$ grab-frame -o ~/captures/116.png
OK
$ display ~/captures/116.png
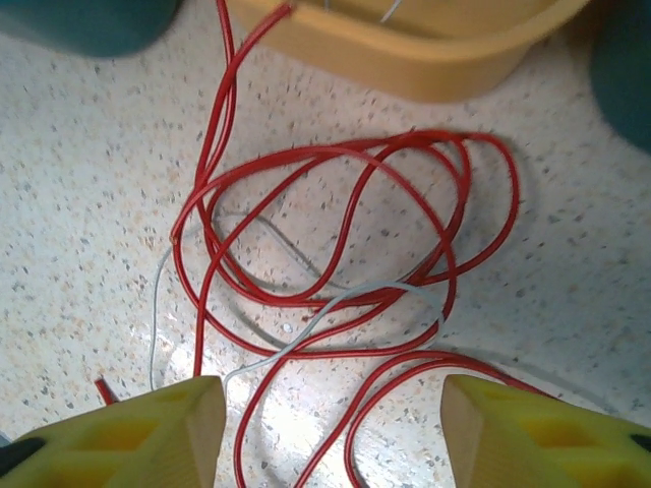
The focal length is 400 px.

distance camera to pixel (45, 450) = 6.1 cm.
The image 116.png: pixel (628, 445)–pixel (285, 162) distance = 15.7 cm.
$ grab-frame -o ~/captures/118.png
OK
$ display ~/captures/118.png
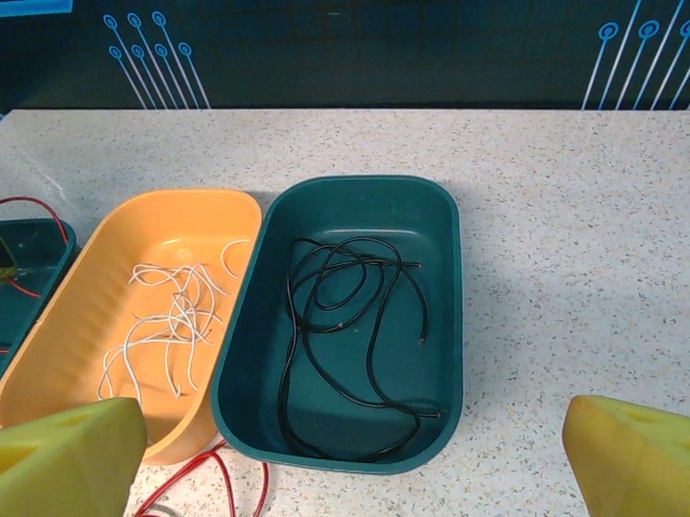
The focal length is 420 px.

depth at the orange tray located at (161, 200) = 41.6 cm.
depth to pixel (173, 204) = 41.8 cm.
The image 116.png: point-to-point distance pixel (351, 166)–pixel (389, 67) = 5.4 cm.
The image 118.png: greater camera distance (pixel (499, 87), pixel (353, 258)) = Pixel (499, 87).
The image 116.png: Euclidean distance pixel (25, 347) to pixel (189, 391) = 18.2 cm.
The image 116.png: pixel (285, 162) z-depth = 18.4 cm.
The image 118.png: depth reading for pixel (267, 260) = 36.0 cm.
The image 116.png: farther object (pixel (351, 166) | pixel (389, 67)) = Pixel (351, 166).
